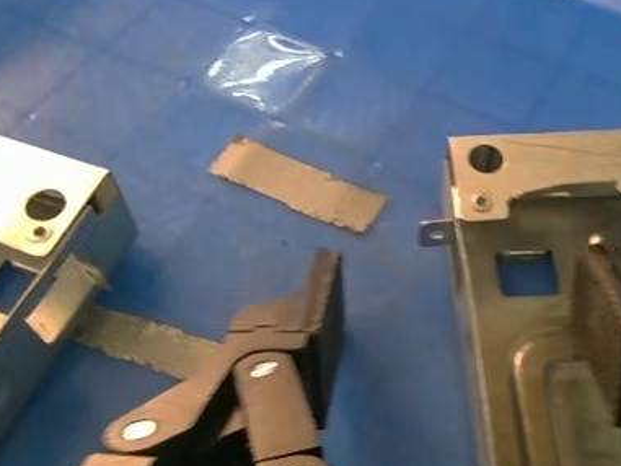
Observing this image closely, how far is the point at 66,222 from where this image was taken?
153 millimetres

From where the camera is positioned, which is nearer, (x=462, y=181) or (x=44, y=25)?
(x=462, y=181)

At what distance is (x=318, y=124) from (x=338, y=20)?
0.139 feet

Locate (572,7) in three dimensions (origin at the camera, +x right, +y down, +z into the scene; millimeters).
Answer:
(83, -72, 219)

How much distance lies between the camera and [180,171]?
0.619ft

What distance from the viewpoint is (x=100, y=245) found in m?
0.165

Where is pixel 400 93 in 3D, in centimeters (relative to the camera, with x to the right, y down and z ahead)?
(2.6, -3.9, 20.2)

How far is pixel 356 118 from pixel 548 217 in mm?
63

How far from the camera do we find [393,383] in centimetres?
15.6

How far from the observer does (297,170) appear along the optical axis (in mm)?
186

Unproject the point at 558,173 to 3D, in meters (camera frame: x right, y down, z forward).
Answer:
(0.055, -0.013, 0.153)

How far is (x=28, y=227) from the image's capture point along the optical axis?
15.3cm

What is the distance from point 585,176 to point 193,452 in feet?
0.333

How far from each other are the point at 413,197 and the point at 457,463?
0.069 m

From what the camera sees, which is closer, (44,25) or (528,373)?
(528,373)

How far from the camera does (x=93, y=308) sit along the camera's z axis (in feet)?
0.550

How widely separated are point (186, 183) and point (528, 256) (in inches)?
3.43

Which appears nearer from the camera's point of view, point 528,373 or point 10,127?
point 528,373

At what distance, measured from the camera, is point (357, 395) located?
0.508ft

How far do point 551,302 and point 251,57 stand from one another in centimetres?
11.2

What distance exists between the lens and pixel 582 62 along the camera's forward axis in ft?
0.676
